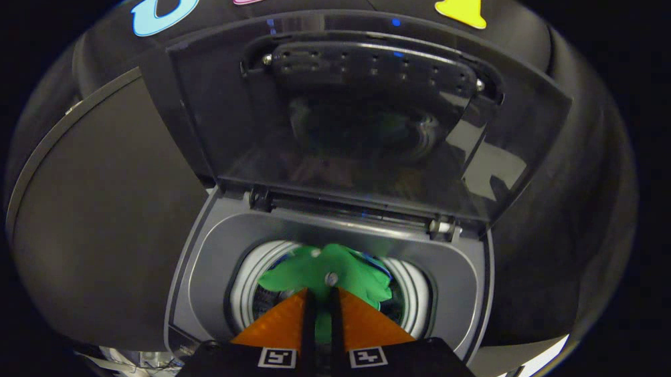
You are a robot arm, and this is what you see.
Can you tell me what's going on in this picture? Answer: A gripper with orange tips is reaching toward a green cloth in the round opening of a top-loading washing machine with its lid raised.
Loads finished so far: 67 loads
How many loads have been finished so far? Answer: 67 loads
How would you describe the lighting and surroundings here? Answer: Dim, with dark surroundings
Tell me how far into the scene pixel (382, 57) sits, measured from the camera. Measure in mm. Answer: 126 millimeters
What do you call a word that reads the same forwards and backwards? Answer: It's called a palindrome.
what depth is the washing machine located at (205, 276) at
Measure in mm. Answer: 224 millimeters
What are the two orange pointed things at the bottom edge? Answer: They look like the fingertips of the gripper that the camera is mounted on.
